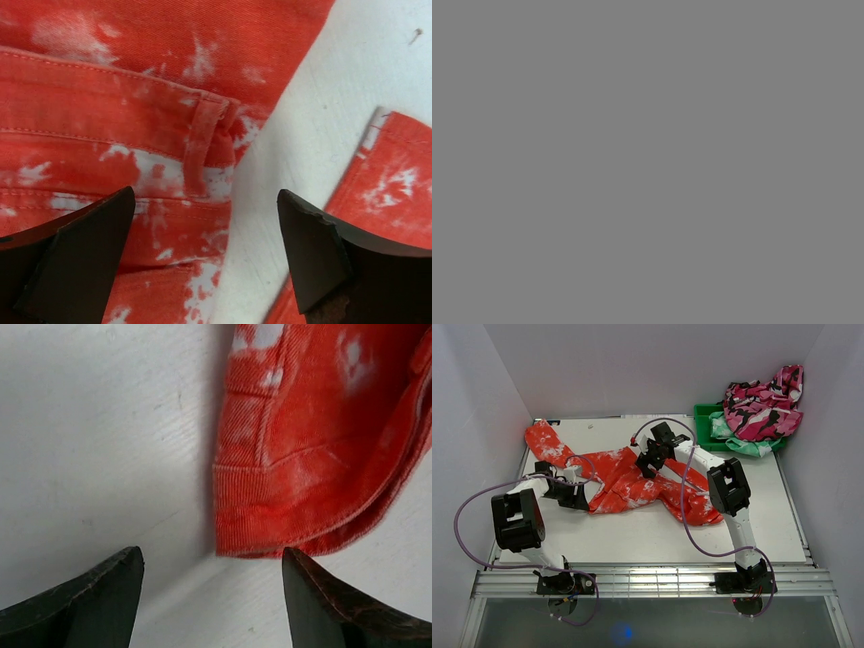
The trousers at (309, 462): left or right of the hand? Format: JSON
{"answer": "right"}
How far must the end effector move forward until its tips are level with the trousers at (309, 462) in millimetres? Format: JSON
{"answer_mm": 35}
